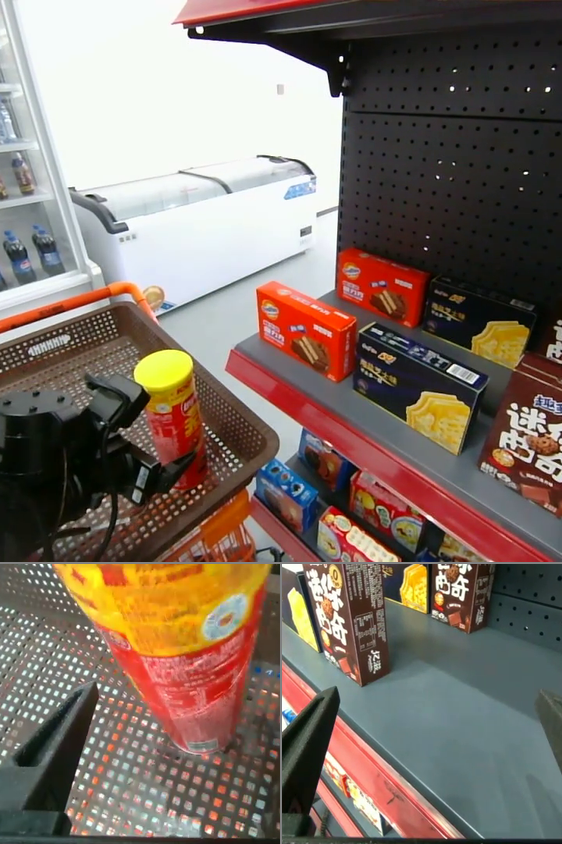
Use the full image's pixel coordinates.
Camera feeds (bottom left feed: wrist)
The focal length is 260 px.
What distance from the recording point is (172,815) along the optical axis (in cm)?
22.9

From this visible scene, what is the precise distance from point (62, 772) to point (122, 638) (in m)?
0.053

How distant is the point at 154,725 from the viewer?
9.93 inches

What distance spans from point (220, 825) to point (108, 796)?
0.107 metres

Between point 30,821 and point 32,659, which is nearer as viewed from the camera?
point 30,821

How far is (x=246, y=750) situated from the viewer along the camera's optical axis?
8.84 inches

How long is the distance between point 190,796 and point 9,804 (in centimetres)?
18.4

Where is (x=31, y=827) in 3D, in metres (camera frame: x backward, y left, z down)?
(-0.068, 0.027, 0.031)

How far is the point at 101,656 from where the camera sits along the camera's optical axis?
286 mm

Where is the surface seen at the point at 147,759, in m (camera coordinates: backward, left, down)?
(-0.248, -0.008, 0.053)

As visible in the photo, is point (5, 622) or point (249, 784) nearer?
point (249, 784)

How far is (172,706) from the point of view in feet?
0.408

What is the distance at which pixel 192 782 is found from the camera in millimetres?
232

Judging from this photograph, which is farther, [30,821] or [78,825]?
[78,825]

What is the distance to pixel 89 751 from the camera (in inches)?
10.41

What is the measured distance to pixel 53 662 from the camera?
30.5 cm

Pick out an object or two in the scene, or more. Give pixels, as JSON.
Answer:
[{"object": "canister", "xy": [192, 656]}]

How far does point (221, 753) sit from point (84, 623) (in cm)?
20.6
